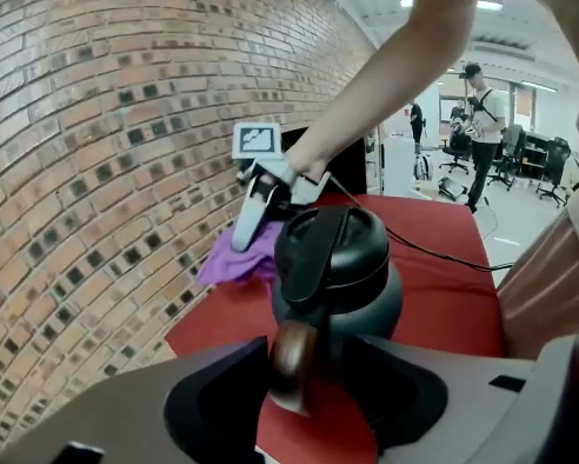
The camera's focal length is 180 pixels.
Operator: Depth comparison between the surface at x=232, y=223 and the cloth seen at x=241, y=262: which is farther? Return JSON.
Robot: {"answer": "surface at x=232, y=223"}
Operator: camera to the surface at x=251, y=267 distance pls
Use cm. Roughly is fine. Return JSON.
Robot: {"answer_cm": 24}
Operator: Can you tell how far the surface at x=191, y=191 is from the camera in cm? Roughly is fine. Return JSON.
Robot: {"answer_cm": 57}
Operator: How far is the surface at x=366, y=156 from me, looking through this camera in cm? Roughly is fine. Return JSON.
Robot: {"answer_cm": 69}
Operator: Could you tell me how far apart the cloth seen at x=241, y=262 and the surface at x=388, y=192 really are in cm? Roughly is fine. Return JSON.
Robot: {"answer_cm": 185}
Operator: In three-dimensional space, how far apart are the surface at x=232, y=223 and the surface at x=288, y=199 in cm? Roughly is fine. Return JSON.
Robot: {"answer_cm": 51}
